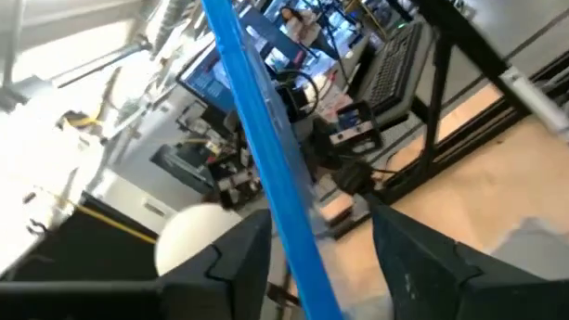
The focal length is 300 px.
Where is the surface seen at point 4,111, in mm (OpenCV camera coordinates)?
(-2582, -445, 2812)

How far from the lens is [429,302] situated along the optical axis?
0.224ft

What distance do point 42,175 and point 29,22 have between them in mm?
1612

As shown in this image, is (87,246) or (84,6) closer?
(87,246)

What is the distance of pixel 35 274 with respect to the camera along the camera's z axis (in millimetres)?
1684

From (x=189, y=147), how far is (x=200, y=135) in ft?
0.72

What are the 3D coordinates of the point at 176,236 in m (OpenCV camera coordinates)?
(-0.204, 0.146, 0.574)

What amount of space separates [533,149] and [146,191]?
4.40 meters

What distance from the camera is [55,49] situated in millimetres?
3175

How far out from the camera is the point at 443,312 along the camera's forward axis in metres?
0.06

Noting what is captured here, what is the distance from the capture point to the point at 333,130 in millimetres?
321

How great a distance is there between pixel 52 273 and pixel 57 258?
0.301 feet

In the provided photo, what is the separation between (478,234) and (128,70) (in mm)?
4494

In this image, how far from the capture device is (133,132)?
409.0 centimetres

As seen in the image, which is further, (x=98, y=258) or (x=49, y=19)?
(x=49, y=19)

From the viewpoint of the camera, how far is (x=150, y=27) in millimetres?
4065

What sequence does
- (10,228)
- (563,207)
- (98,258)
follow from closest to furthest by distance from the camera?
(563,207)
(98,258)
(10,228)

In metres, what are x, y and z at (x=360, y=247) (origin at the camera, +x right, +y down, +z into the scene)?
(0.182, 0.209, 0.712)

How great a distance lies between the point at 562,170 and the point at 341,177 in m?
0.40

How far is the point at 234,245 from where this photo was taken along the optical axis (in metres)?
0.07

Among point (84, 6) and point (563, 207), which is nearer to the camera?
point (563, 207)

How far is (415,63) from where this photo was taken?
3.023ft

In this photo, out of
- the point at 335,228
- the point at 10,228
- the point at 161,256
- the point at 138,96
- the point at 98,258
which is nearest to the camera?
the point at 161,256
